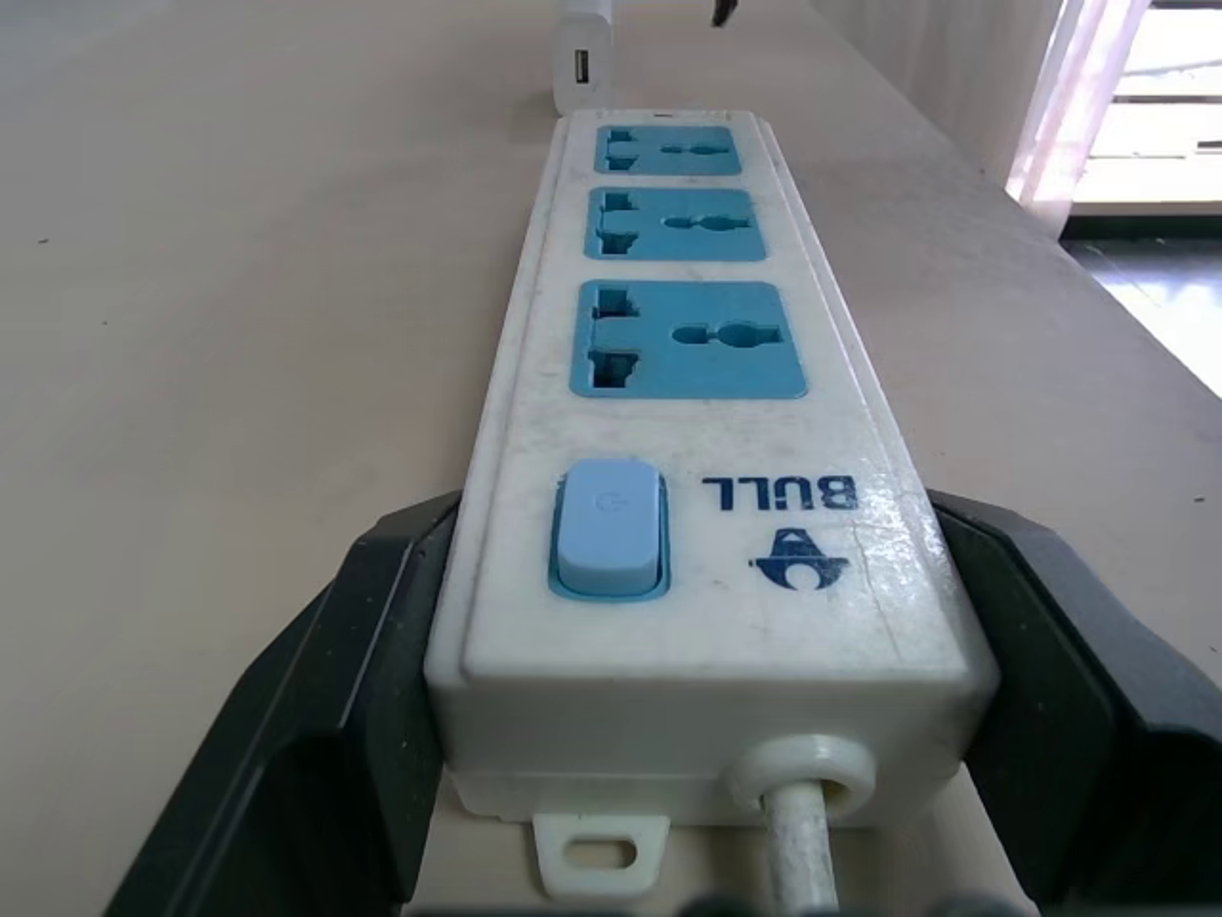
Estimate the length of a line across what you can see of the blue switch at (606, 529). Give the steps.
Actual size ≈ 1.1 cm
Edges: (556, 529), (661, 529)
Apparent size = 661 - 556 = 105 px
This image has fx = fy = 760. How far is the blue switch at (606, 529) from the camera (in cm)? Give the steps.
Depth = focal length × actual size / apparent size = 760 × 1.1 / 105 = 8.0 cm
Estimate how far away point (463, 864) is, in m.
0.089
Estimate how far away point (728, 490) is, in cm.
9.0
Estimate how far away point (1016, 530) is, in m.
0.078
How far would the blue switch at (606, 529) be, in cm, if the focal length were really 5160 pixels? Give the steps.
Depth = focal length × actual size / apparent size = 5160 × 1.1 / 105 = 54.1 cm
